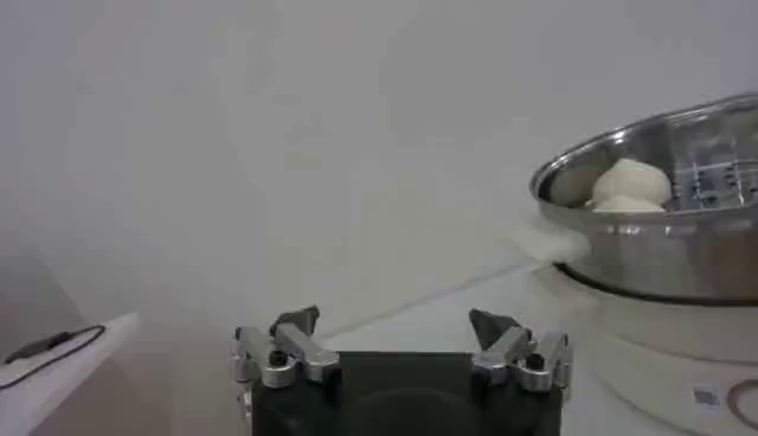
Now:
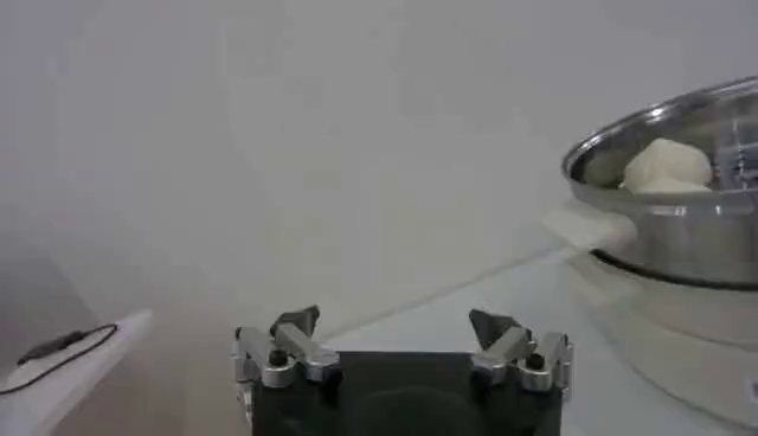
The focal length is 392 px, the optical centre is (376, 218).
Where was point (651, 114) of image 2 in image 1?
[614, 136]
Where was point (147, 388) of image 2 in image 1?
[132, 390]
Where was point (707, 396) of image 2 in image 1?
[657, 403]
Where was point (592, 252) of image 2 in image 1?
[557, 265]
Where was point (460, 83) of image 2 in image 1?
[442, 99]
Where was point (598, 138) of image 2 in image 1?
[565, 158]
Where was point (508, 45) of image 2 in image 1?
[489, 65]
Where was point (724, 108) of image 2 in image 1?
[680, 132]
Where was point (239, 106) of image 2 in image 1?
[230, 116]
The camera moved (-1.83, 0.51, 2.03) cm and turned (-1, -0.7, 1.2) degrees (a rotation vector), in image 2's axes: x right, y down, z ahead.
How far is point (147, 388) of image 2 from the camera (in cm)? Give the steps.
Same point in image 1: (132, 390)
Lens distortion: small
With the camera's turn undone = (132, 390) rotated by (1, 0.7, -1.2) degrees = (144, 386)
Parallax in x = 144 − 147 = -3 px, too small to triangulate
Depth by eye ≈ 76.4 cm
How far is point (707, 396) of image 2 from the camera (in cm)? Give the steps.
Same point in image 1: (657, 403)
Lens distortion: small
With the camera's turn undone = (657, 403) rotated by (1, 0.7, -1.2) degrees = (666, 390)
Parallax in x = 666 − 707 = -41 px
Pixels from centre = 666 − 376 = 290 px
Depth = (focal length × move right − pixels from centre × move ahead) / parallax = (392 × (-1.83) − 290 × 2.03) / (-41) = (-717.36 − 588.7) / (-41) = -1306.06 / (-41) = 31.9 cm
